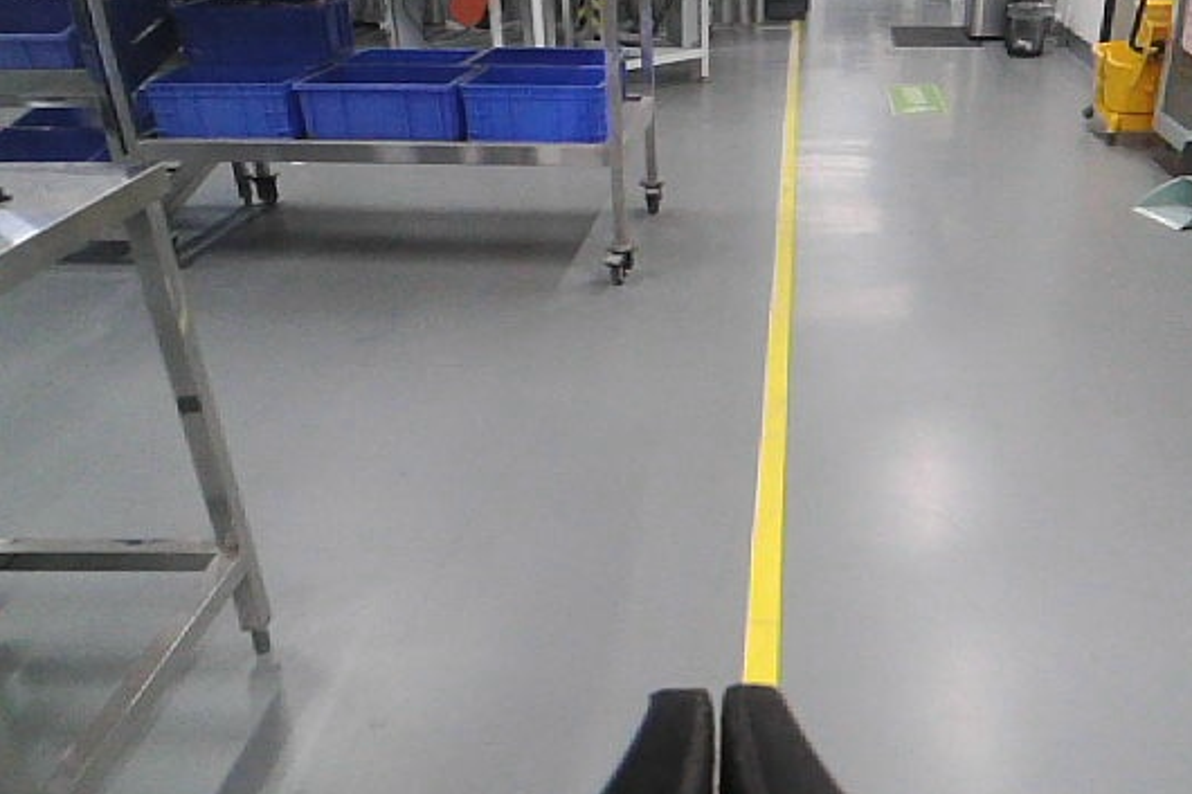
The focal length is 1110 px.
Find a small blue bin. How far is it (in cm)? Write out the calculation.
Pixel: (543, 104)
Endpoints: (464, 102), (607, 105)
Size in the image = √((607 − 464)² + (105 − 102)²) = 143 px
Physical size ≈ 41.6 cm
Depth = focal length × physical size / size in the image = 1110 × 41.6 / 143 = 322.9 cm
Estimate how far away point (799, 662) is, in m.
1.753
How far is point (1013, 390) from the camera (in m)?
2.635
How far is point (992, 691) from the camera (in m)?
1.693
